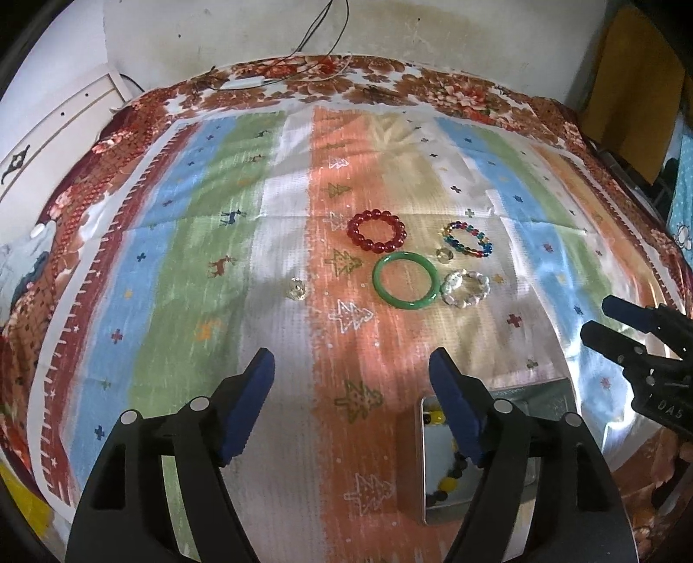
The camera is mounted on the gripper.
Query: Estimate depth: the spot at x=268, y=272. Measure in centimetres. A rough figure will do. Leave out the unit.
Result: 28
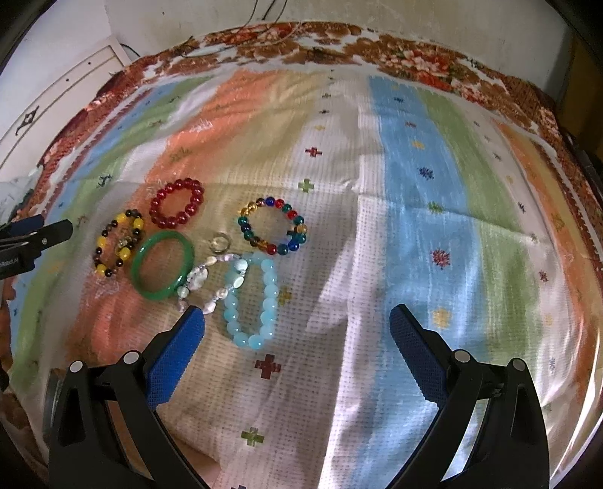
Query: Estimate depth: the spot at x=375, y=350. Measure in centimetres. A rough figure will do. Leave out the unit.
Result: 16
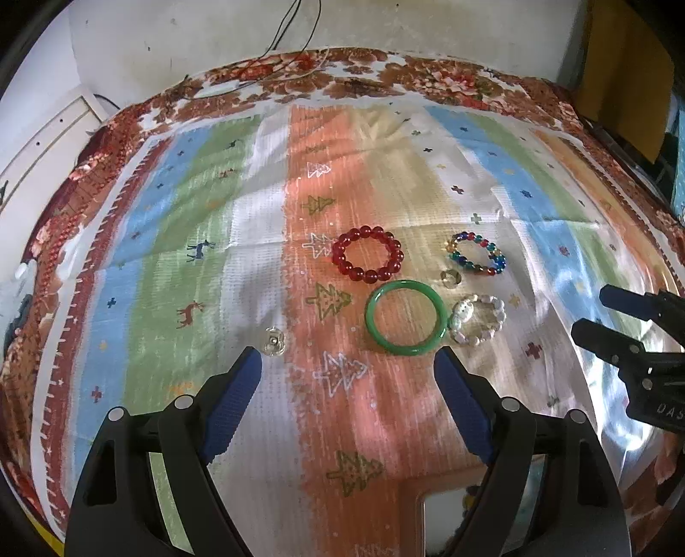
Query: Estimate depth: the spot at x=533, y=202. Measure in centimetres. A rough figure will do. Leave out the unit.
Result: 33
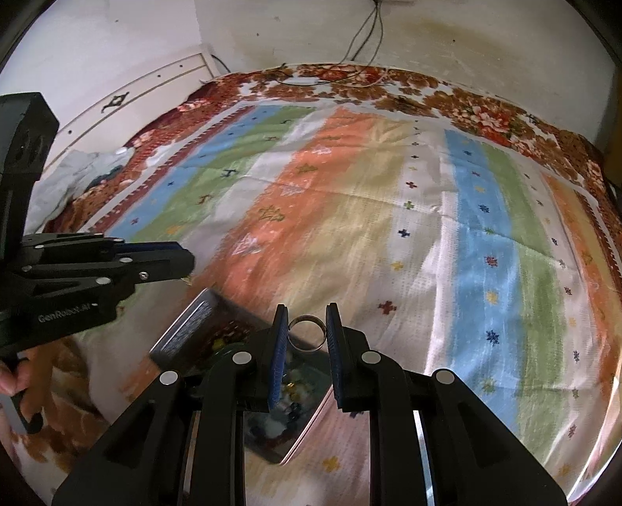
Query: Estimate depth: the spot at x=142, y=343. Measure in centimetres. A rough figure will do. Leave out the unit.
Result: 22
